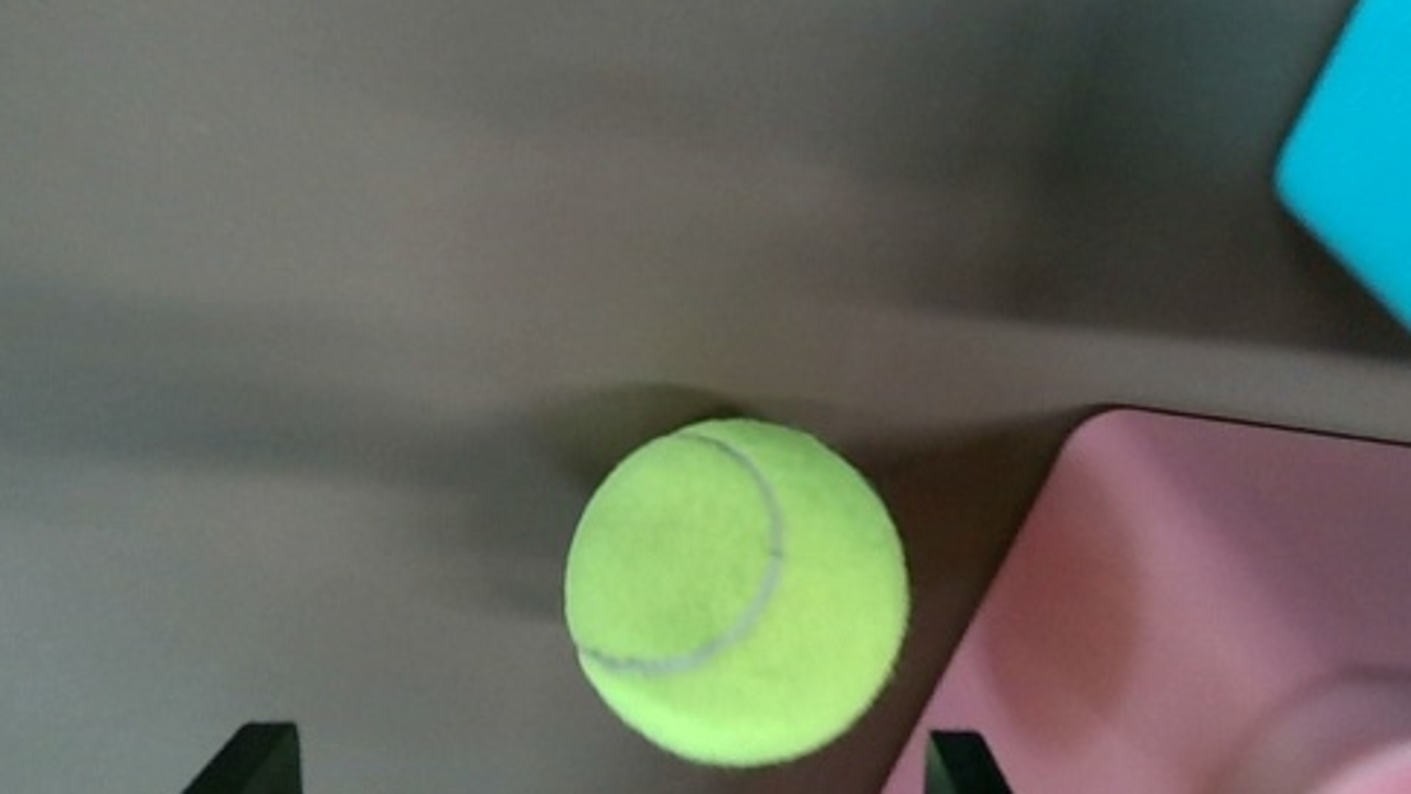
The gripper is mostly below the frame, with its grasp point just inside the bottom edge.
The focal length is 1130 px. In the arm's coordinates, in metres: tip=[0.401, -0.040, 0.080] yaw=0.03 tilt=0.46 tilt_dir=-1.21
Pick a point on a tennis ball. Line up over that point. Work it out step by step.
Tennis ball: pixel (737, 591)
Going straight down, the gripper lands at: (587, 514)
Error right in the picture ≈ 0.024 m
Error up in the picture ≈ -0.002 m
Picture right, in the arm's axes = (cos(yaw), sin(yaw)) = (cos(0.03), sin(0.03)) = (1.000, 0.030)
Picture up, in the arm's axes = (-sin(yaw), cos(yaw)) = (-0.030, 1.000)
Move = error right · picture right + error up · picture up = 0.024 · (1.000, 0.030) + (-0.002) · (-0.030, 1.000) = (0.024, -0.001) m
New position = tip + move = (0.401, -0.040) + (0.024, -0.001) = (0.425, -0.041) m
Distance to move = √(0.024² + (-0.001)²) = 0.024 m
Lined up before moving (within 0.02 m)? 0.024 ≥ 0.02, so no
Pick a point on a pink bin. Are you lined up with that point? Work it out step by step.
Pink bin: pixel (1287, 673)
Going straight down, the gripper lands at: (587, 514)
Error right in the picture ≈ 0.110 m
Error up in the picture ≈ -0.006 m
Picture right, in the arm's axes = (cos(yaw), sin(yaw)) = (cos(0.03), sin(0.03)) = (1.000, 0.030)
Picture up, in the arm's axes = (-sin(yaw), cos(yaw)) = (-0.030, 1.000)
Move = error right · picture right + error up · picture up = 0.110 · (1.000, 0.030) + (-0.006) · (-0.030, 1.000) = (0.110, -0.003) m
New position = tip + move = (0.401, -0.040) + (0.110, -0.003) = (0.511, -0.043) m
Distance to move = √(0.110² + (-0.003)²) = 0.110 m
Lined up (within 0.02 m)? 0.110 ≥ 0.02, so no
